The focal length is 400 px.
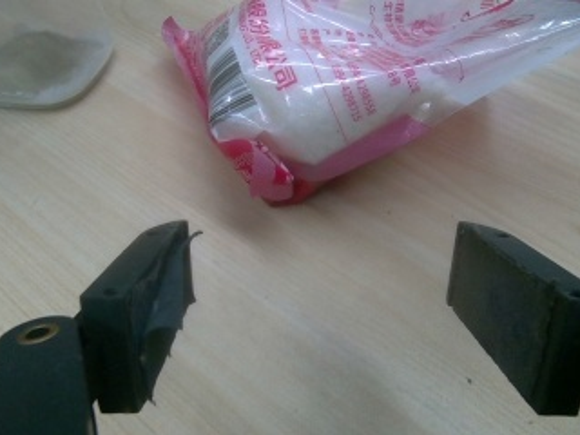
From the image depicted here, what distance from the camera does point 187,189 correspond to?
176mm

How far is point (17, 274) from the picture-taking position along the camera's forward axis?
0.149 m

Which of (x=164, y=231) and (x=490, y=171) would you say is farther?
(x=490, y=171)

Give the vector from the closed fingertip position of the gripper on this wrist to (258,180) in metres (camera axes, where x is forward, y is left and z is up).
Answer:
(0.028, 0.018, 0.020)

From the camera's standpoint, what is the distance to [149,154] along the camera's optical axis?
18.6 cm

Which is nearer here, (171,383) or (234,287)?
(171,383)

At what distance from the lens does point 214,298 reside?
0.148m

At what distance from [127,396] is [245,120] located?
0.098m

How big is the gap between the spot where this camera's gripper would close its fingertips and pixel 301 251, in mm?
50

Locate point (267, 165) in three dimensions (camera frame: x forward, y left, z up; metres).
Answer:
(0.140, 0.008, 0.018)

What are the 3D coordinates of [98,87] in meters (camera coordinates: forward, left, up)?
(0.211, 0.104, 0.070)

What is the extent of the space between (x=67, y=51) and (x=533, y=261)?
9.40 inches

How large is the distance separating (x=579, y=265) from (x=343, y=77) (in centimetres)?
12.7

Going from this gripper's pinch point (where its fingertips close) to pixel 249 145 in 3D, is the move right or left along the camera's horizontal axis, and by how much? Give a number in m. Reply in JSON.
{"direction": "left", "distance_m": 0.022}

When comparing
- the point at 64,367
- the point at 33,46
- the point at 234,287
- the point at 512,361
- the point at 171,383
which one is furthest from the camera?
the point at 33,46

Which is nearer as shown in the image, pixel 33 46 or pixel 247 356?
pixel 247 356

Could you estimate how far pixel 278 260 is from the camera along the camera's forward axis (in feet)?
0.521

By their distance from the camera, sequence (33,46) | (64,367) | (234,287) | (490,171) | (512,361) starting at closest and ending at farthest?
(64,367)
(512,361)
(234,287)
(490,171)
(33,46)

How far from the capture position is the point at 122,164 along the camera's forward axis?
18.2 centimetres

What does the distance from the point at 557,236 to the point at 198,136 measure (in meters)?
0.170

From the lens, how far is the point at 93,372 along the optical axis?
0.215ft

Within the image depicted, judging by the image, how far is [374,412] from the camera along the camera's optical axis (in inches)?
5.09

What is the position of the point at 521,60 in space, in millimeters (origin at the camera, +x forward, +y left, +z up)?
(130, -76, 52)

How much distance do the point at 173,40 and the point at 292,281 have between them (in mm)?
143

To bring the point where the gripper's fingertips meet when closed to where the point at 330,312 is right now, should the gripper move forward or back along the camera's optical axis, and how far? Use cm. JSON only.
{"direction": "forward", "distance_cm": 3.5}

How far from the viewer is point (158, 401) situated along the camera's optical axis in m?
0.128

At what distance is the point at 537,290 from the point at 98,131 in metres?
0.193
